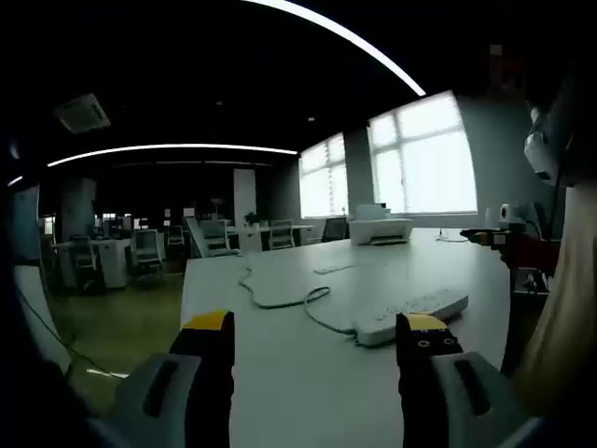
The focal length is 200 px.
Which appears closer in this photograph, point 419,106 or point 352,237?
point 352,237

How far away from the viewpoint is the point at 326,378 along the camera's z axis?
18.3 cm

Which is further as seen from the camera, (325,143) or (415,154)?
(325,143)

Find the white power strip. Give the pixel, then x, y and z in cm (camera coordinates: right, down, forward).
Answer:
[381,323], at (10.4, 14.7, 25.4)

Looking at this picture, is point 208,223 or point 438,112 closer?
point 438,112

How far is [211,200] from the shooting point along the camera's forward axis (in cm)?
526.2

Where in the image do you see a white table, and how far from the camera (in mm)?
(307, 374), 192 mm

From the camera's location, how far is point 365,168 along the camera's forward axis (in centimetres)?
332.8

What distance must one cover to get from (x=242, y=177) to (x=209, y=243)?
11.163 ft

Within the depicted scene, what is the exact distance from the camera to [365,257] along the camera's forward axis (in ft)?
2.932

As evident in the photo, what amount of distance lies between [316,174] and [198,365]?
15.128 ft

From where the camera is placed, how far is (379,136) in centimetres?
300.6

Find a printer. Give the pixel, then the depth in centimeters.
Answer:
(379, 230), 124.1 centimeters

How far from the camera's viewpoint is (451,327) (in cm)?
23.4

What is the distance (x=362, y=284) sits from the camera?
0.528 metres

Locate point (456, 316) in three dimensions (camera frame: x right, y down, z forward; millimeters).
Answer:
(268, 170, 258)

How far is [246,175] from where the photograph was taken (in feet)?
18.752

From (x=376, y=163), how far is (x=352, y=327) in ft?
10.722

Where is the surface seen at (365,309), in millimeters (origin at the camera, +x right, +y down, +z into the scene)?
(111, 176, 370)

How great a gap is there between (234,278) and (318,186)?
4032 millimetres
